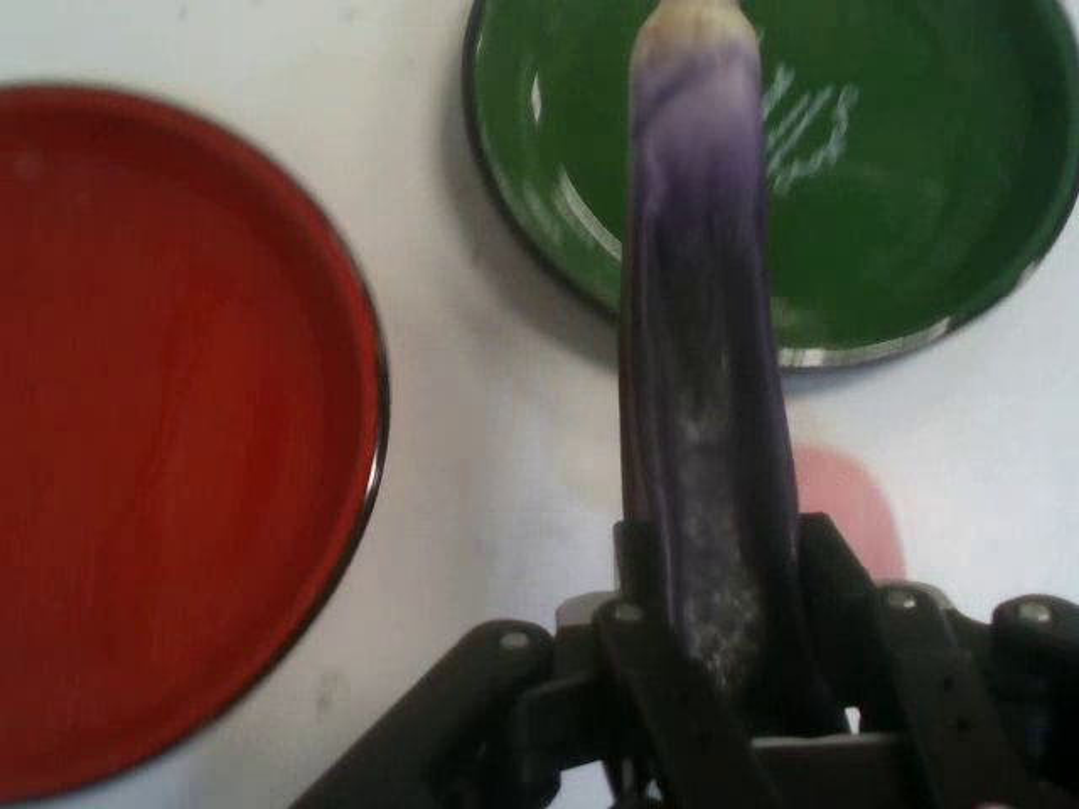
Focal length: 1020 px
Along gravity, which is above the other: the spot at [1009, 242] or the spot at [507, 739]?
the spot at [507, 739]
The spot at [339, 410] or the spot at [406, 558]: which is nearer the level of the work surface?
the spot at [406, 558]
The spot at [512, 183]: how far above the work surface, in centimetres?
about 2.7 cm
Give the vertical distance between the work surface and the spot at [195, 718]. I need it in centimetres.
about 3.4 cm
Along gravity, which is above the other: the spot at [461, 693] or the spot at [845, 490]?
the spot at [461, 693]
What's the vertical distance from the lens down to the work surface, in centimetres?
about 35.0 cm
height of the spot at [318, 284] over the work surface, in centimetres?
about 2.9 cm
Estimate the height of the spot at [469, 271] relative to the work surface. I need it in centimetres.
about 0.0 cm
